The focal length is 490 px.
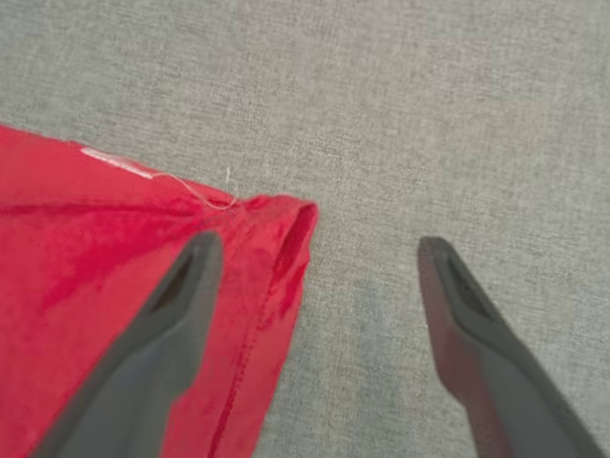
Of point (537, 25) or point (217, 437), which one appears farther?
point (537, 25)

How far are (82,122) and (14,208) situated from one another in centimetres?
4.1

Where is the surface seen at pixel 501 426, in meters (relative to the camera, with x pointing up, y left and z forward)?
(-0.027, -0.027, 0.069)

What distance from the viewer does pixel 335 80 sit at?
19.7cm

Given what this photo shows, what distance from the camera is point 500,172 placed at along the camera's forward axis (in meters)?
0.195

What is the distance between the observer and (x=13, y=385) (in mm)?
173

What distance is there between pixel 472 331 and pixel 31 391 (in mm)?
158

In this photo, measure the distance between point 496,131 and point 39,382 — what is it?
0.195 meters

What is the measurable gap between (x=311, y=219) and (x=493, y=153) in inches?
3.10

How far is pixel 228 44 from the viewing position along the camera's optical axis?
0.197 m

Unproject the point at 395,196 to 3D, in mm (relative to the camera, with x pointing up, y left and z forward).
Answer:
(12, -35, 191)

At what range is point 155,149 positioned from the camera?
189mm

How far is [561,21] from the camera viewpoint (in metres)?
0.209

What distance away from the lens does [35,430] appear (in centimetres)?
16.8

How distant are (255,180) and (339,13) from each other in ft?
0.265

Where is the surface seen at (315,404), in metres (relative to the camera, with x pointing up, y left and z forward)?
(-0.063, -0.004, 0.180)

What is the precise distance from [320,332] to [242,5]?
0.448 feet

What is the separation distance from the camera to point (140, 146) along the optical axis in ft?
0.619

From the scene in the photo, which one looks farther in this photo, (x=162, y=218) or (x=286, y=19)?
(x=286, y=19)

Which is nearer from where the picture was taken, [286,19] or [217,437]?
[217,437]

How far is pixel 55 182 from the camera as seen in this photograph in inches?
6.87
